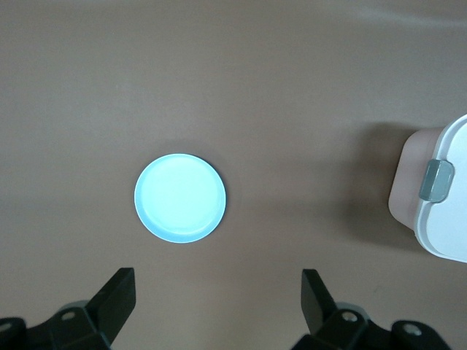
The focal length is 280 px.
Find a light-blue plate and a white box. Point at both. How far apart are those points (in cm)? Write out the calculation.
Light-blue plate: pixel (180, 197), depth ≈ 59.0 cm
White box: pixel (445, 233), depth ≈ 44.4 cm
Offset in the image plane ≈ 44.9 cm
Depth offset = 59.0 - 44.4 = 14.6 cm
Distance = sqrt(offset in the image plane^2 + depth offset^2) = sqrt(44.9^2 + 14.6^2) = 47.2 cm
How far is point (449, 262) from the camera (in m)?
0.615
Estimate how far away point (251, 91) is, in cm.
56.3
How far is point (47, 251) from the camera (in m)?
0.611
